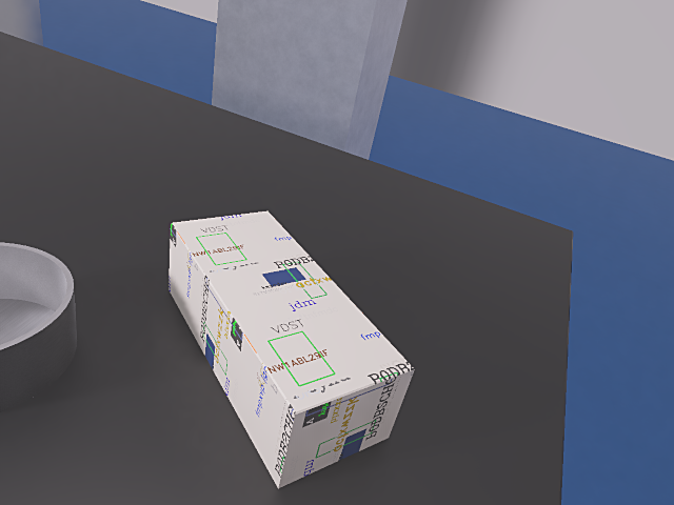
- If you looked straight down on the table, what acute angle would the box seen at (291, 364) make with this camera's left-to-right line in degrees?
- 57 deg
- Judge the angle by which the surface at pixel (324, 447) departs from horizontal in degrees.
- 90 deg
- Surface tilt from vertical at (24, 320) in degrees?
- 90 deg
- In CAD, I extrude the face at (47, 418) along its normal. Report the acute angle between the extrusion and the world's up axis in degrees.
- 0 deg
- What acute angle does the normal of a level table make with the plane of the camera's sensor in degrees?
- 32 deg
